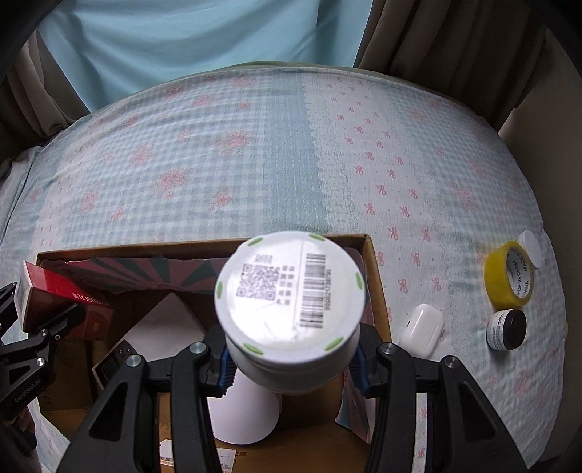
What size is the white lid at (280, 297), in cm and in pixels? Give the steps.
True size ≈ 4.8 cm
Edges: (214, 297), (365, 297)
Size in the image = 365 - 214 = 151 px
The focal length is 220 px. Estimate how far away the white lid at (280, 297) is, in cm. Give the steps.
Depth = focal length · true size / size in the image = 220 · 4.8 / 151 = 7.0 cm
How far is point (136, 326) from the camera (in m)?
0.17
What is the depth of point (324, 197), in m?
0.26
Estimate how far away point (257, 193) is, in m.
0.26
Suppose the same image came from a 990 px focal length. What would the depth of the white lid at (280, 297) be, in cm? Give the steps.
Depth = focal length · true size / size in the image = 990 · 4.8 / 151 = 31.5 cm
